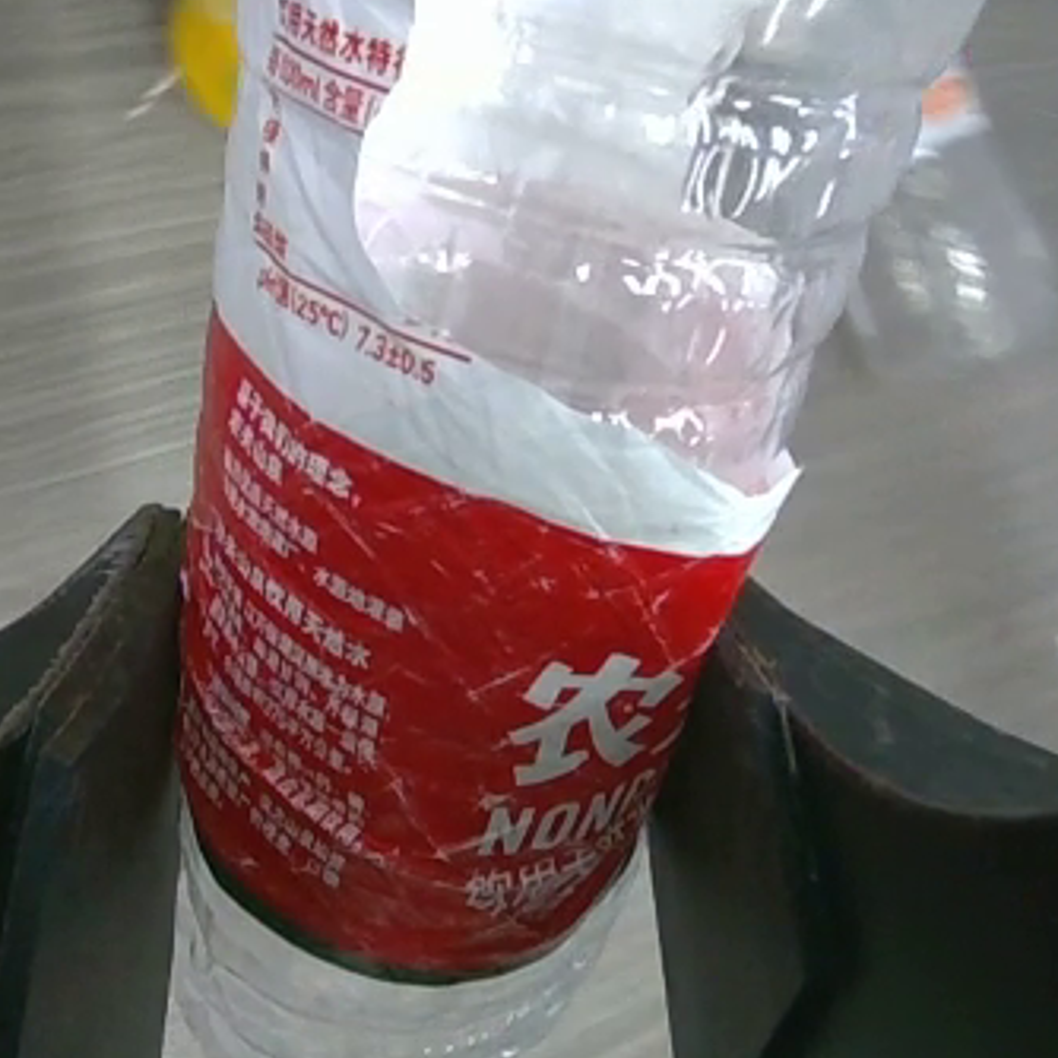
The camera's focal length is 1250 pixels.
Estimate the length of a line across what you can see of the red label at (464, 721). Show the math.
True size: about 4.3 cm
Edge pixels: (187, 599), (651, 803)
Apparent size = sqrt((651 - 187)^2 + (803 - 599)^2) = 507 px
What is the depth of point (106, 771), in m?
0.091
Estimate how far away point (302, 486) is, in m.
0.090
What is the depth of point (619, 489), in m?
0.083
